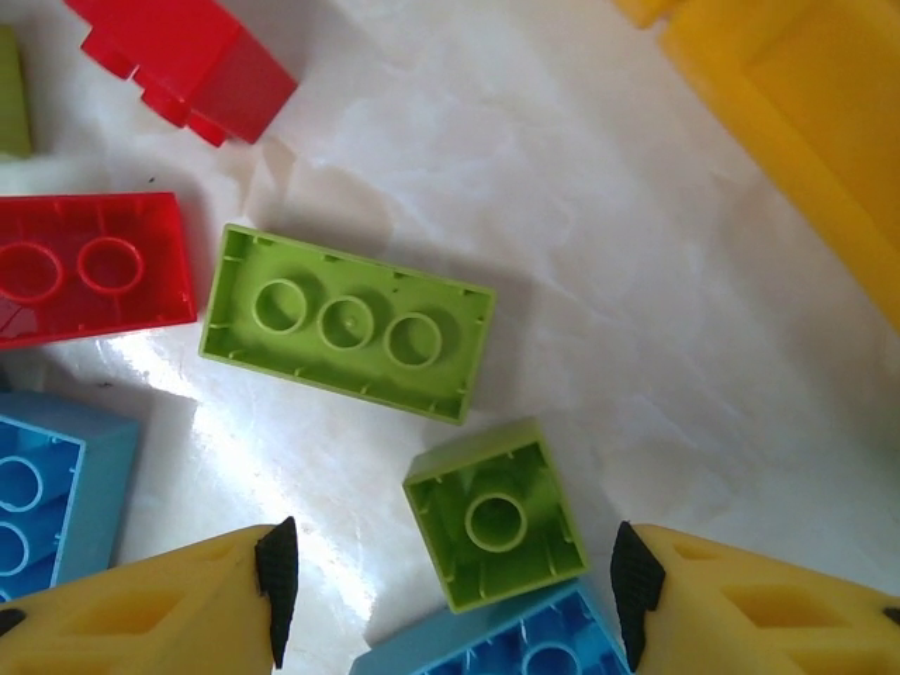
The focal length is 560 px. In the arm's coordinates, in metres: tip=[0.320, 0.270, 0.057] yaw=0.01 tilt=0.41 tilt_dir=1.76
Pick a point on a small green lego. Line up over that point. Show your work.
Small green lego: at (10, 134)
Where the gripper would land: (463, 492)
Gap right in the image: about -0.109 m
Gap up in the image: about 0.083 m
Image right, in the arm's axes = (cos(yaw), sin(yaw)) = (cos(0.01), sin(0.01)) = (1.000, 0.010)
Image up, in the arm's axes = (-sin(yaw), cos(yaw)) = (-0.010, 1.000)
Move = gap right * image right + gap up * image up = -0.109 * (1.000, 0.010) + 0.083 * (-0.010, 1.000) = (-0.110, 0.082) m
Goal = tip + move = (0.320, 0.270) + (-0.110, 0.082) = (0.210, 0.352) m
Length of the move = sqrt((-0.110)^2 + 0.082^2) = 0.137 m
Lined up before the move (within 0.02 m)? 0.137 >= 0.02, so no
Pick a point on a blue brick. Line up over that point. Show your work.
Blue brick: at (66, 453)
Where the gripper would land: (463, 492)
Gap right in the image: about -0.098 m
Gap up in the image: about 0.006 m
Image right, in the arm's axes = (cos(yaw), sin(yaw)) = (cos(0.01), sin(0.01)) = (1.000, 0.010)
Image up, in the arm's axes = (-sin(yaw), cos(yaw)) = (-0.010, 1.000)
Move = gap right * image right + gap up * image up = -0.098 * (1.000, 0.010) + 0.006 * (-0.010, 1.000) = (-0.098, 0.005) m
Goal = tip + move = (0.320, 0.270) + (-0.098, 0.005) = (0.222, 0.275) m
Length of the move = sqrt((-0.098)^2 + 0.005^2) = 0.098 m
Lined up before the move (within 0.02 m)? 0.098 >= 0.02, so no
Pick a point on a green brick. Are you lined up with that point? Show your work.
Green brick: at (348, 324)
Where the gripper would land: (463, 492)
Gap right in the image: about -0.029 m
Gap up in the image: about 0.038 m
Image right, in the arm's axes = (cos(yaw), sin(yaw)) = (cos(0.01), sin(0.01)) = (1.000, 0.010)
Image up, in the arm's axes = (-sin(yaw), cos(yaw)) = (-0.010, 1.000)
Move = gap right * image right + gap up * image up = -0.029 * (1.000, 0.010) + 0.038 * (-0.010, 1.000) = (-0.029, 0.038) m
Goal = tip + move = (0.320, 0.270) + (-0.029, 0.038) = (0.291, 0.308) m
Length of the move = sqrt((-0.029)^2 + 0.038^2) = 0.048 m
Lined up (within 0.02 m)? 0.048 >= 0.02, so no
